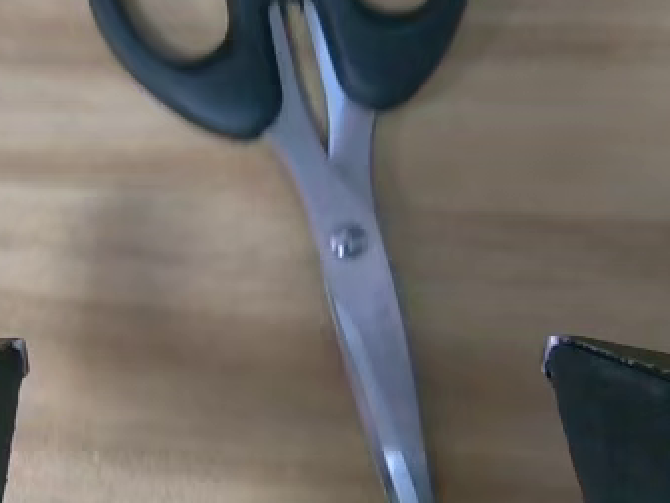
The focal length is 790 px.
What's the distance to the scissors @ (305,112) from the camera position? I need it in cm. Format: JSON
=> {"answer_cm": 13.6}
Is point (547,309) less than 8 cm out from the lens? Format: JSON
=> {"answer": false}
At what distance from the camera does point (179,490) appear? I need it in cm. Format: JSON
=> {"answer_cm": 12.8}
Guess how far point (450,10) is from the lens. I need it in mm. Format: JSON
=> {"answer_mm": 138}
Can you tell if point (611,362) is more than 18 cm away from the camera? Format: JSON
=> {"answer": false}
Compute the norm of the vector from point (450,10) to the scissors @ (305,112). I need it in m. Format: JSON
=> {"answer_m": 0.030}
